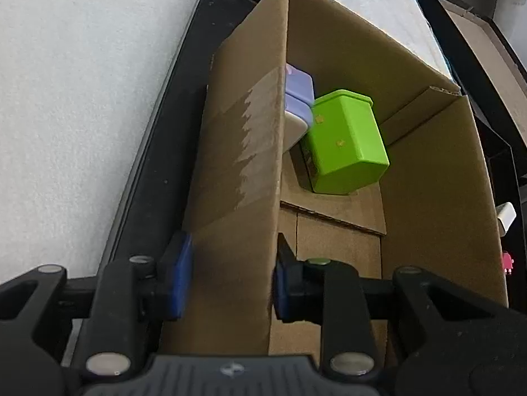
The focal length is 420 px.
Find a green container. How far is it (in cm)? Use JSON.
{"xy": [345, 152], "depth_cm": 23.6}
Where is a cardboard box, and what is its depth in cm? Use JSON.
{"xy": [429, 215], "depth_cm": 23.6}
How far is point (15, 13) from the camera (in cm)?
22.1
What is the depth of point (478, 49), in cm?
70.2
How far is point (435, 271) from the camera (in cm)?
21.5
